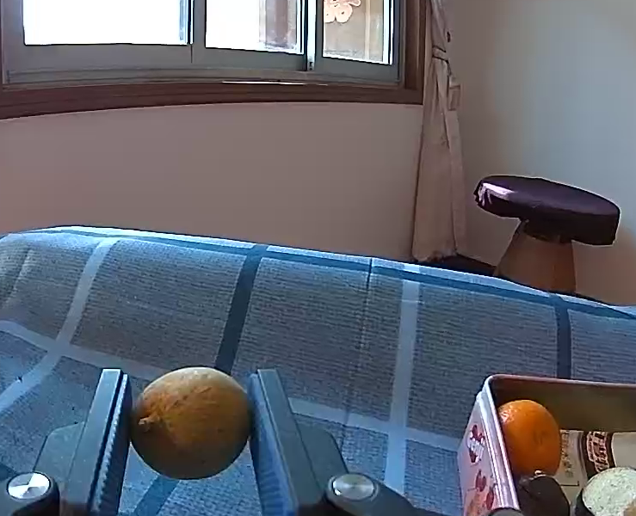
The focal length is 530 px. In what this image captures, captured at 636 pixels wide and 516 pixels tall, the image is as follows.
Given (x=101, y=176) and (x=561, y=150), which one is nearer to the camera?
(x=101, y=176)

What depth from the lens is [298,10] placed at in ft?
5.515

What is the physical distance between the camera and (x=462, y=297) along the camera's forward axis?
0.326 metres

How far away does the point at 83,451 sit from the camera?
0.082m

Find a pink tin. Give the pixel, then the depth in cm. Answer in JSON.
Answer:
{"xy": [489, 453], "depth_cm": 21.4}

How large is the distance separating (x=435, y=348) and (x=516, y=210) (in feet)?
5.528

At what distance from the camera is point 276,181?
1.648 metres

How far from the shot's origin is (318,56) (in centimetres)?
175.3

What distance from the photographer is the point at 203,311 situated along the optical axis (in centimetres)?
32.0

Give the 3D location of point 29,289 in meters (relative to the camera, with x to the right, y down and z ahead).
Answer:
(-0.195, 0.023, 0.323)

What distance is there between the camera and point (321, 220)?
6.202 feet

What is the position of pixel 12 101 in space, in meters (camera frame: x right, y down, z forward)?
(-0.612, -0.328, 0.919)

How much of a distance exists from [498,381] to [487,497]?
0.072 meters

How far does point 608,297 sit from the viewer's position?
224.9cm

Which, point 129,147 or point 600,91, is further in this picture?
point 600,91

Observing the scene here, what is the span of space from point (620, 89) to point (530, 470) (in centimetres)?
234.3

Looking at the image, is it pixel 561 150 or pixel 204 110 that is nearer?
pixel 204 110

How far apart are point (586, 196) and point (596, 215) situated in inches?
9.15
